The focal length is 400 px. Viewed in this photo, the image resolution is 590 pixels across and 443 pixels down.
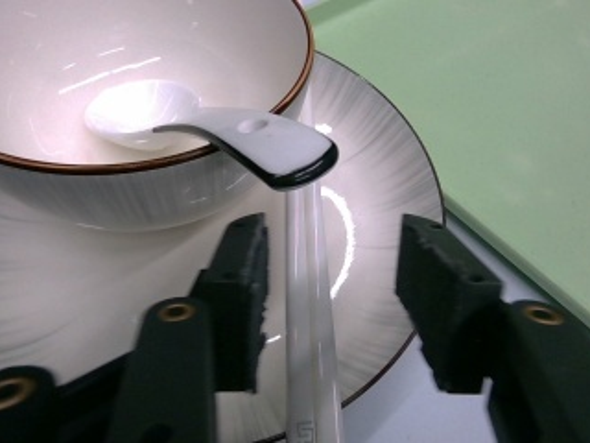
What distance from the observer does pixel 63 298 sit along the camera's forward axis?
142 mm

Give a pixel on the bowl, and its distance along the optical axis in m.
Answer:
(47,83), 0.148 m

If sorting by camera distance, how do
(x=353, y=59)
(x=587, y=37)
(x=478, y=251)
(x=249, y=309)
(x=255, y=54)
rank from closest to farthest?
(x=249, y=309)
(x=255, y=54)
(x=478, y=251)
(x=353, y=59)
(x=587, y=37)

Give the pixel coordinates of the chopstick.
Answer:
(308, 314)

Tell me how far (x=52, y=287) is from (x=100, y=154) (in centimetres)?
5.2

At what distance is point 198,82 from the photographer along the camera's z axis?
0.560ft

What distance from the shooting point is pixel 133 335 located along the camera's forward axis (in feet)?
0.46

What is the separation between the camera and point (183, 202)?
0.364ft

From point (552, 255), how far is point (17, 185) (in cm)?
20.8

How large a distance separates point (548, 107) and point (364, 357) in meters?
0.20

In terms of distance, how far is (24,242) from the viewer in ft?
0.48

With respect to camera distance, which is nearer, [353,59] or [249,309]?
[249,309]

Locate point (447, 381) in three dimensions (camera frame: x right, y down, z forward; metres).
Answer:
(0.029, 0.030, 0.075)

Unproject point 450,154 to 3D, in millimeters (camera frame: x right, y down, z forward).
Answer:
(82, -35, 209)

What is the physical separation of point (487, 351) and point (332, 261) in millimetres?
94

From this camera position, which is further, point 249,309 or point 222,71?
point 222,71

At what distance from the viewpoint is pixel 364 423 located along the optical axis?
140 millimetres

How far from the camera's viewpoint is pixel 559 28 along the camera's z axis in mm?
283

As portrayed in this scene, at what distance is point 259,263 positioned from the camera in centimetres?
8.4

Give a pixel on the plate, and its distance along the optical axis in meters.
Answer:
[19,296], 0.135 meters
